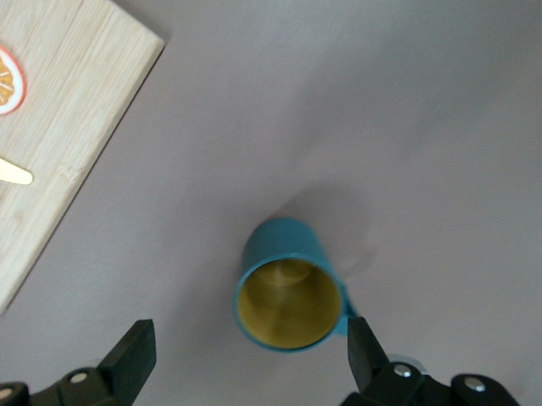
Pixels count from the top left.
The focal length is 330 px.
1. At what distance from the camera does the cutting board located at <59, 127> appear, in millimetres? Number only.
272
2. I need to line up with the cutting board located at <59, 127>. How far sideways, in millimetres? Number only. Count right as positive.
-167
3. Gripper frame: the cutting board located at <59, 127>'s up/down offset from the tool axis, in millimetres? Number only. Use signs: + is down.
-111
